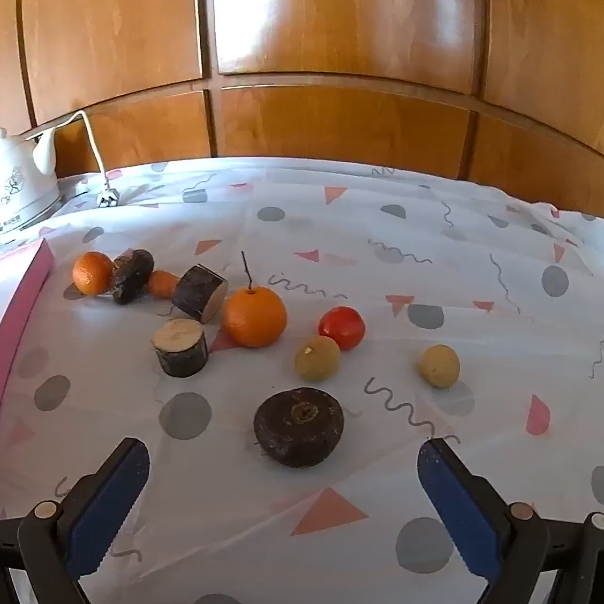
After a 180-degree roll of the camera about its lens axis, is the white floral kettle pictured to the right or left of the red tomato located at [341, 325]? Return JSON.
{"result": "right"}
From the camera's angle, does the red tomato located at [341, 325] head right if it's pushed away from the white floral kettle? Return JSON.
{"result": "yes"}
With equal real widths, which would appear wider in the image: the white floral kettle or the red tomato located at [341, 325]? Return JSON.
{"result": "the red tomato"}
